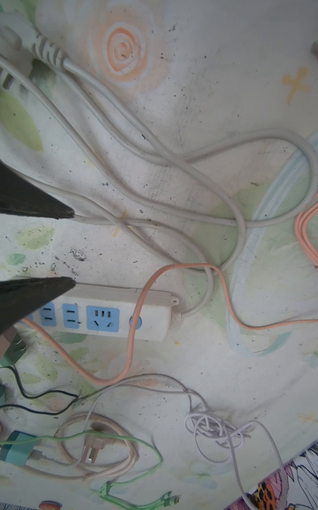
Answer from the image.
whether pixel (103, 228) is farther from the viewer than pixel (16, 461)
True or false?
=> False
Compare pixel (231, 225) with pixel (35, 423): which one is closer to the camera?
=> Pixel (231, 225)
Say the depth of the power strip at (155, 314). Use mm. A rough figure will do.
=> 194 millimetres
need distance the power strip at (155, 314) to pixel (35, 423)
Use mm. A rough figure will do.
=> 340 millimetres
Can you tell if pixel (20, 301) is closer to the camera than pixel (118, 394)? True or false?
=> True
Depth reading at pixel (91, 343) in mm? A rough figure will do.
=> 250 millimetres
